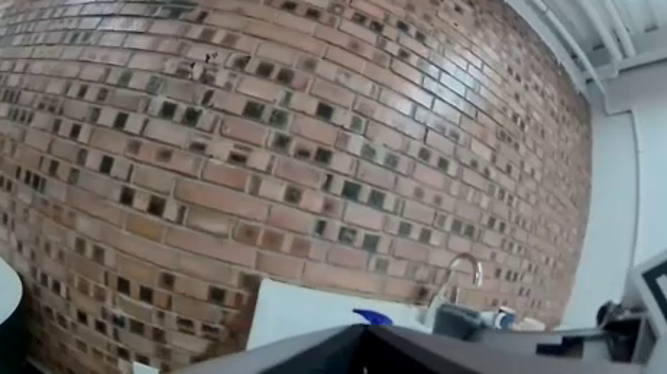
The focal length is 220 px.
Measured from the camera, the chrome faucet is 65 centimetres away.
